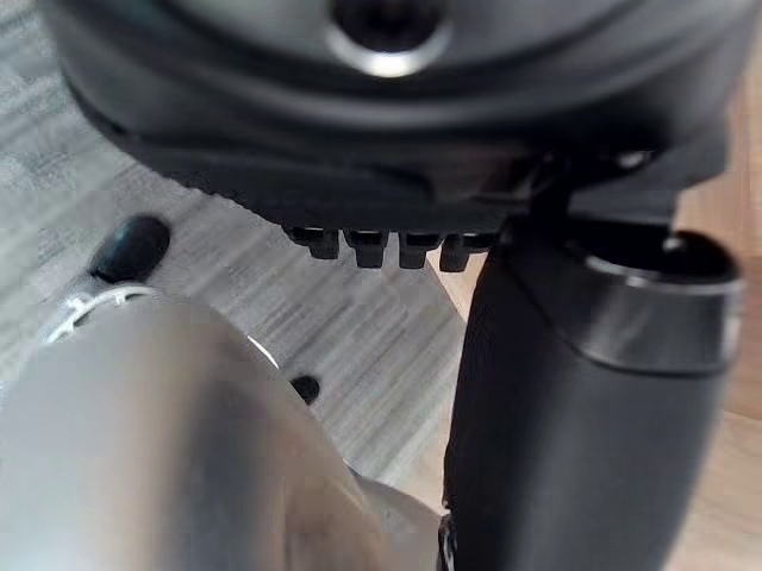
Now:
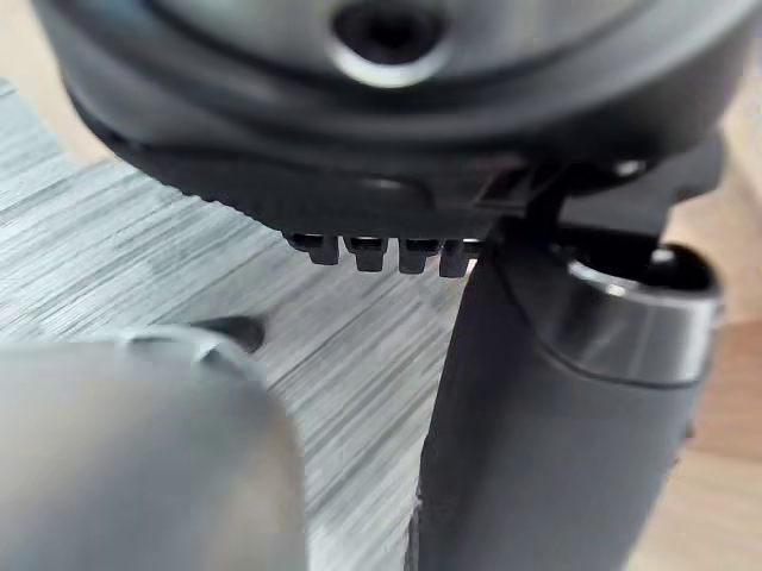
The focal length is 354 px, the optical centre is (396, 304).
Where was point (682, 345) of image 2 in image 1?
moved
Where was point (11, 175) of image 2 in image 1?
out of view
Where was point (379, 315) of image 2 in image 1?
hidden
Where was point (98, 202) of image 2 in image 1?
out of view
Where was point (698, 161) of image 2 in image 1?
on the gripper
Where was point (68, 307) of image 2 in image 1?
out of view
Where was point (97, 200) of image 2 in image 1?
out of view
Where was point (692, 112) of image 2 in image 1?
on the gripper
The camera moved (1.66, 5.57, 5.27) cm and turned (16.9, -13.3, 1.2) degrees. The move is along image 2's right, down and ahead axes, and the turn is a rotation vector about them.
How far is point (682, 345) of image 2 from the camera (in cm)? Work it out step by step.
Match in image 1: it moved, so can't triangulate
Depth by eye: about 4.0 cm
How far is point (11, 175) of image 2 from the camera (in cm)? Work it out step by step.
Match in image 1: out of view, so can't triangulate
Depth by eye: about 47.4 cm
